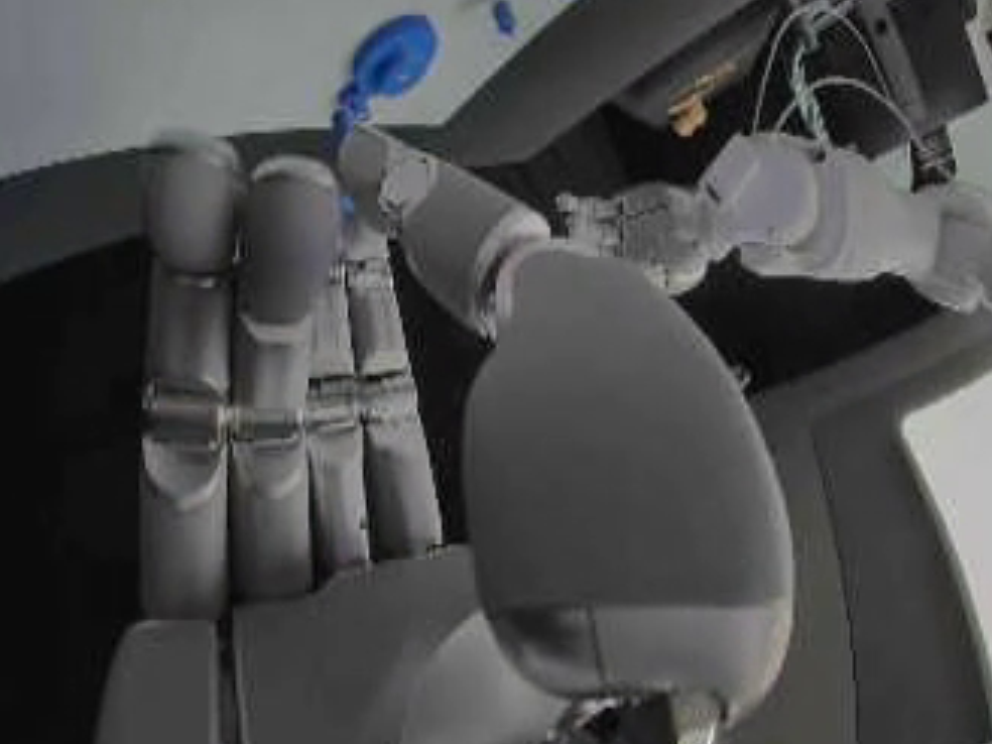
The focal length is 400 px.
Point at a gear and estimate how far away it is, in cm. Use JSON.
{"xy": [394, 52], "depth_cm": 24.4}
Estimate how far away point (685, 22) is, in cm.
46.5
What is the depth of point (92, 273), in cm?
24.7
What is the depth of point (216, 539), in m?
0.073
